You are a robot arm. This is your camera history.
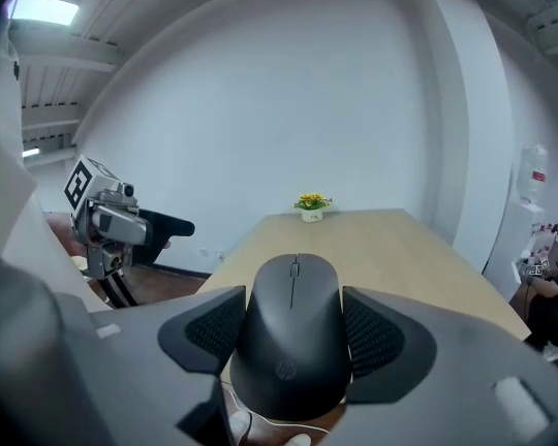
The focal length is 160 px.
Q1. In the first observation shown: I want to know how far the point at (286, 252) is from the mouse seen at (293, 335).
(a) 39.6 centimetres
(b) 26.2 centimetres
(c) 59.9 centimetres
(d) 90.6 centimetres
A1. (c)

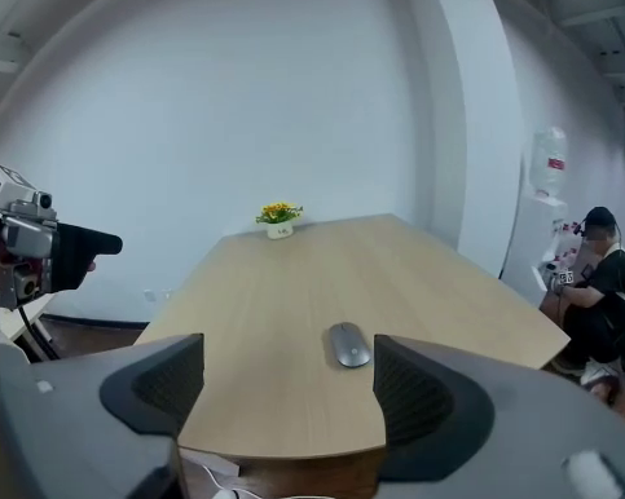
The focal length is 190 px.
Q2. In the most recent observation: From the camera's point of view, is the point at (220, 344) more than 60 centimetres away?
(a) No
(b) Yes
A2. (a)

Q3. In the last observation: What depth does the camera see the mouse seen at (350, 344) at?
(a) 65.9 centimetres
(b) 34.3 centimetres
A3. (b)

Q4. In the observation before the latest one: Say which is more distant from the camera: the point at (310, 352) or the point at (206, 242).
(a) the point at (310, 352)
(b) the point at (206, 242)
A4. (b)

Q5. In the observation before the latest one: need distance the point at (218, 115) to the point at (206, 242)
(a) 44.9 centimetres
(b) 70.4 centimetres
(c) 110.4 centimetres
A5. (c)

